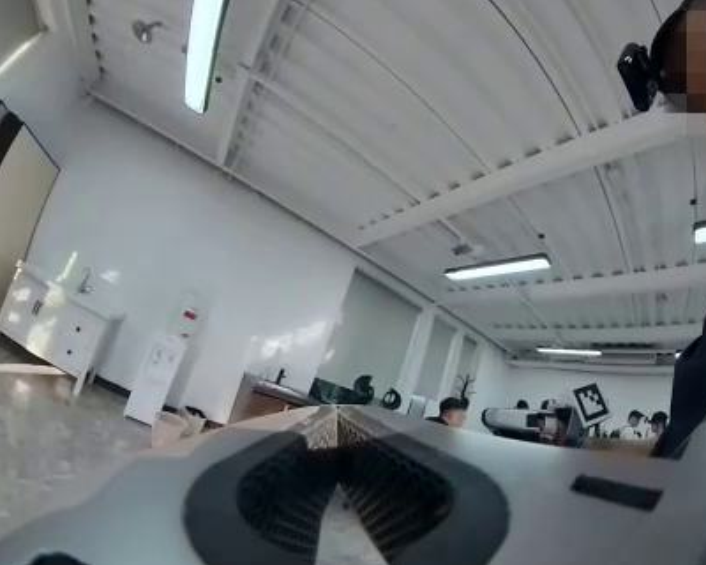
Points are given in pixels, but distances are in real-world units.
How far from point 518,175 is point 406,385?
357.3 centimetres

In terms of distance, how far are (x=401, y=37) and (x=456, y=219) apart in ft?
6.119

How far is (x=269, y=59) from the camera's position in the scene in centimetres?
157.2

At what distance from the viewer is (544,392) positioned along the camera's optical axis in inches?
182.42

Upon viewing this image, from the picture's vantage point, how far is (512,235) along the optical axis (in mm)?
2620

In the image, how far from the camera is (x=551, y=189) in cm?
188.1

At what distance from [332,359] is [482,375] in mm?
3195

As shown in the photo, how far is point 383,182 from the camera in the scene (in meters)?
2.572

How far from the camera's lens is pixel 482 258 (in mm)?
3260

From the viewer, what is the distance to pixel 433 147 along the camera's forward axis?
1.972 meters

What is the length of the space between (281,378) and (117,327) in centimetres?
189.5

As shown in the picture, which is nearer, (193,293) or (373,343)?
(193,293)

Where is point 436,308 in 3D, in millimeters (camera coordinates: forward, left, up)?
(4781, -1530, -469)

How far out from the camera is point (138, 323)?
231.4 cm

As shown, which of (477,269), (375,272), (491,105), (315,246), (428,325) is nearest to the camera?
(491,105)

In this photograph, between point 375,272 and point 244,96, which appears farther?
point 375,272

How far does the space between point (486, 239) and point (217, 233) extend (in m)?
3.077

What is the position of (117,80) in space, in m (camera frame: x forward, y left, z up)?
(1.945, 2.660, 2.319)

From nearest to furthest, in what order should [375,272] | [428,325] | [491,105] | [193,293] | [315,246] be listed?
[491,105] < [193,293] < [315,246] < [375,272] < [428,325]

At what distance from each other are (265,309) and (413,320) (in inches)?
104.30

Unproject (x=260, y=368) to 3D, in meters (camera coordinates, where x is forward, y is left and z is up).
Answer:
(2.997, 1.094, -1.027)

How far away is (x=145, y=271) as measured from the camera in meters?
2.400

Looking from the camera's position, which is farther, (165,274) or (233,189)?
(233,189)
